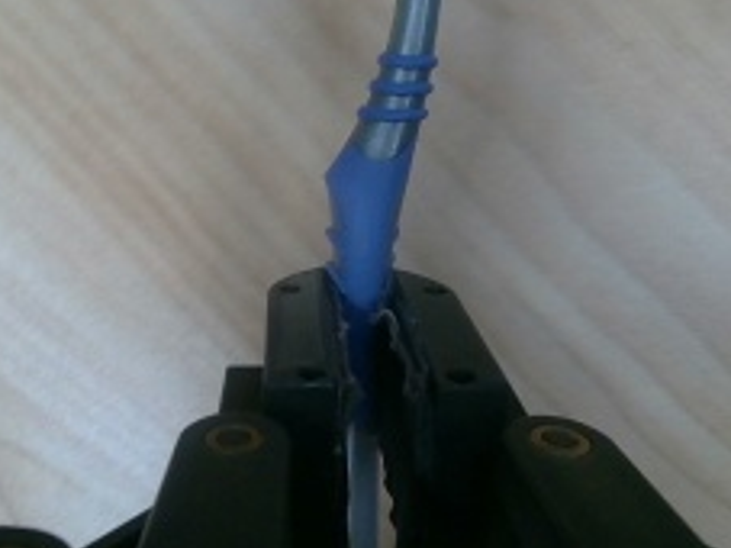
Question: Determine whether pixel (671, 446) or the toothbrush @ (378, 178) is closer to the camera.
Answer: The toothbrush @ (378, 178) is closer to the camera.

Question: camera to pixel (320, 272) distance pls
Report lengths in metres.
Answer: 0.104m from the camera.

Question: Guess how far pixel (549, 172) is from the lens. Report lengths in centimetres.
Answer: Depth: 14.0cm.

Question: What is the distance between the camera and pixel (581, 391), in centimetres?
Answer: The camera is 14.0cm from pixel (581, 391).

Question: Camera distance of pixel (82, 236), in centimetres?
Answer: Depth: 12.8cm.

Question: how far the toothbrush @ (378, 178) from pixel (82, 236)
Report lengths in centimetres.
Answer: My estimate is 6.6cm.

